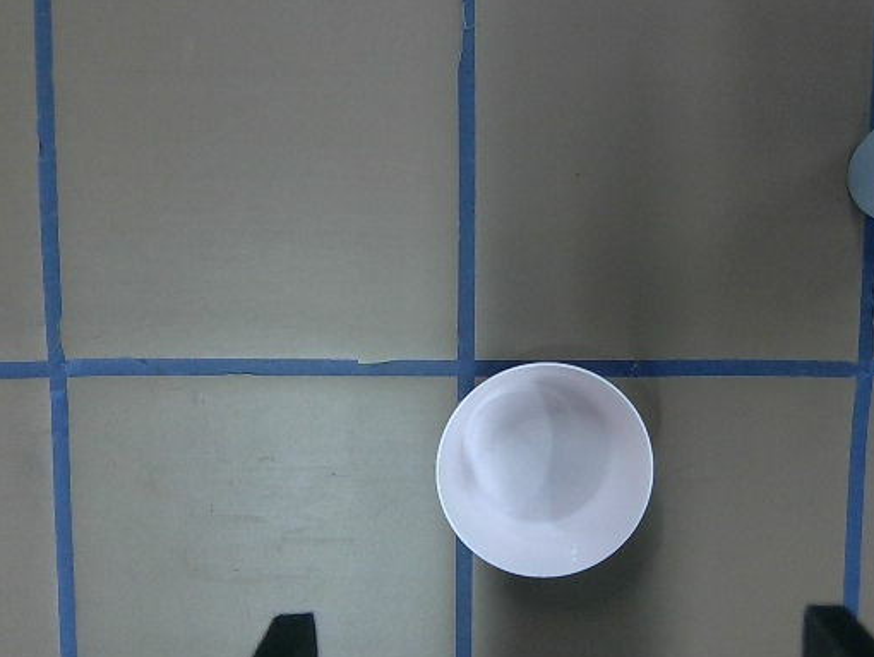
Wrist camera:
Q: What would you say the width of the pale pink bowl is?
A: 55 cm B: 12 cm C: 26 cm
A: B
